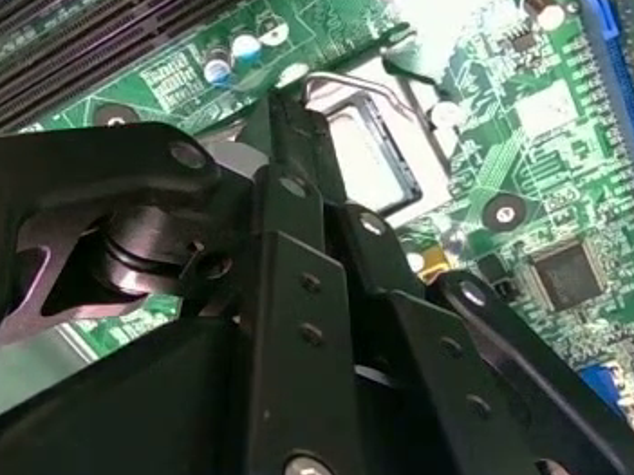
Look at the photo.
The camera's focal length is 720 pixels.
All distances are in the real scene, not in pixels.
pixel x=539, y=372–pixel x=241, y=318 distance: 49 millimetres.
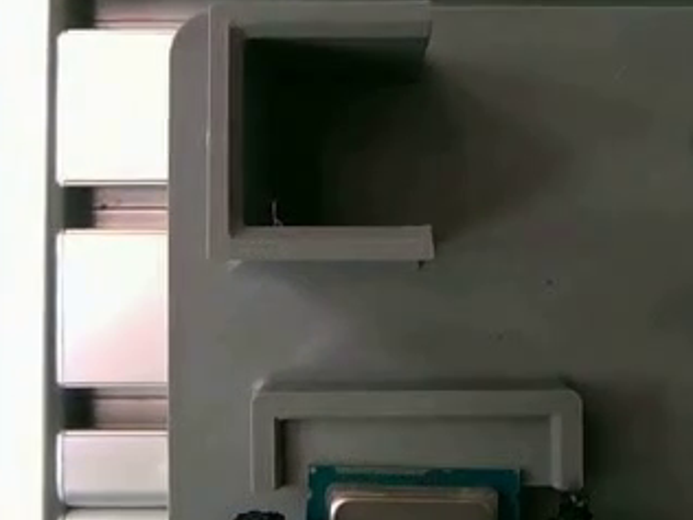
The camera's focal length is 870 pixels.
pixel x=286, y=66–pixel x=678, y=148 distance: 77 millimetres.
